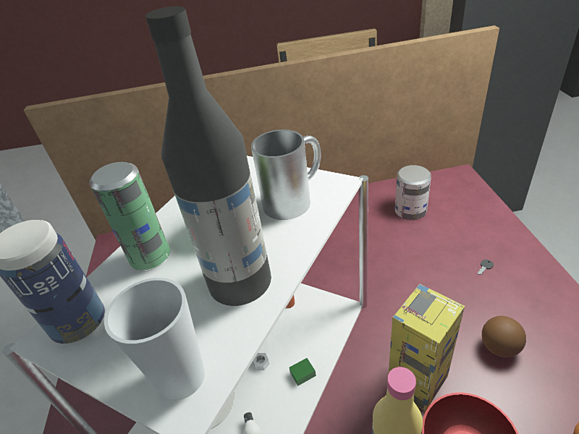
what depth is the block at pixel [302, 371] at 719 mm
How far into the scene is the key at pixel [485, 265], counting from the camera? 873 mm
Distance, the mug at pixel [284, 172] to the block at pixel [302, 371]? 364 mm
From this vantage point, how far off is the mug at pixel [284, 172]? 539 mm
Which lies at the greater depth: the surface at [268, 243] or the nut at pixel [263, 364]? the nut at pixel [263, 364]
